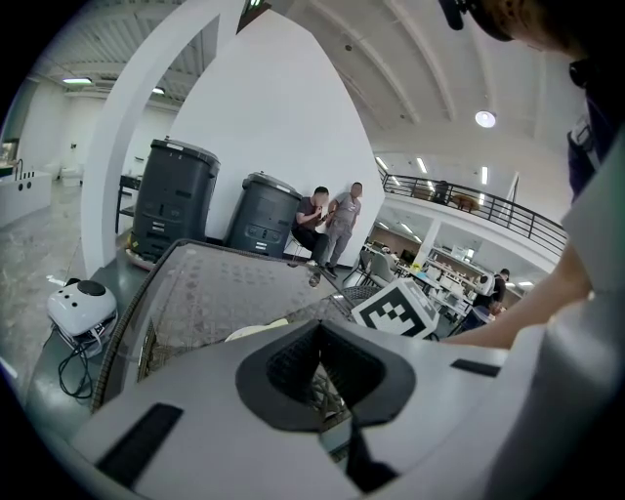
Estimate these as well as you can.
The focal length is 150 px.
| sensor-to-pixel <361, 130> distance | 225 centimeters |
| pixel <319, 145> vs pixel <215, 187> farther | pixel <319, 145> |
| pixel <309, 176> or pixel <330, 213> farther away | pixel <330, 213> |
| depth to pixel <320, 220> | 227 centimeters |
